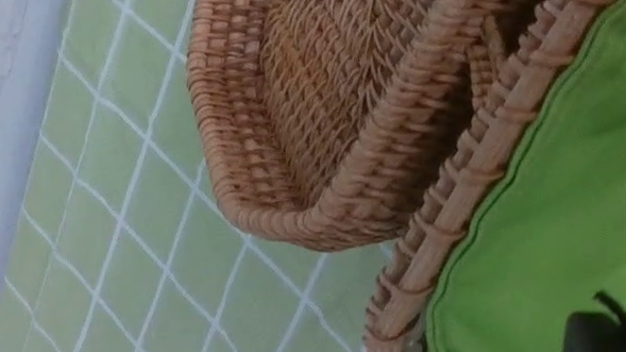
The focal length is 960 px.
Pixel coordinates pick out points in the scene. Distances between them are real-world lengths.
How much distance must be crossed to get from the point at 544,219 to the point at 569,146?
0.070 feet

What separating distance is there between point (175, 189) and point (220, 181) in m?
0.159

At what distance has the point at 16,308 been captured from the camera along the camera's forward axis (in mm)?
578

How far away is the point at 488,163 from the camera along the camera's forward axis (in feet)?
0.606

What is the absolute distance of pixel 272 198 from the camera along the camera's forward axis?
29.8 centimetres

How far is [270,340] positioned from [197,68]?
0.436 ft

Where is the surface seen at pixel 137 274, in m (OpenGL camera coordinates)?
(-0.087, -0.049, -0.487)

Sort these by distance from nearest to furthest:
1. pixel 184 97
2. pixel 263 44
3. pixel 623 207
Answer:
pixel 623 207 < pixel 263 44 < pixel 184 97

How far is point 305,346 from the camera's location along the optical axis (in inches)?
15.93

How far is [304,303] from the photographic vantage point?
40.2cm

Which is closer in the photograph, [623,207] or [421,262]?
[421,262]

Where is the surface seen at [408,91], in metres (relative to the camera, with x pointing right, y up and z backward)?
(0.022, 0.019, -0.216)

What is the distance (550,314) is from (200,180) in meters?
0.249

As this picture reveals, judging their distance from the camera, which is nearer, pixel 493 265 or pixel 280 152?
pixel 493 265

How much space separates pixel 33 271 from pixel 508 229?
411mm

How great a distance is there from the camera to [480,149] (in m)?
0.185

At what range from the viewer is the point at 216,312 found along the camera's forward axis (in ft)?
1.457

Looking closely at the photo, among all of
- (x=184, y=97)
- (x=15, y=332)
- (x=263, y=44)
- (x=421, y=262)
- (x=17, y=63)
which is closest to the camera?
(x=421, y=262)

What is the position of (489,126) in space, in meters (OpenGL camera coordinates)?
(0.034, 0.010, -0.183)

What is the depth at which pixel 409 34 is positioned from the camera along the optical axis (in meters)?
0.268

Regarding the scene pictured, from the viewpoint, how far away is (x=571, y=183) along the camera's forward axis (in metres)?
0.208

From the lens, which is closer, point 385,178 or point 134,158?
point 385,178

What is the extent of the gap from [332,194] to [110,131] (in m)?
0.275
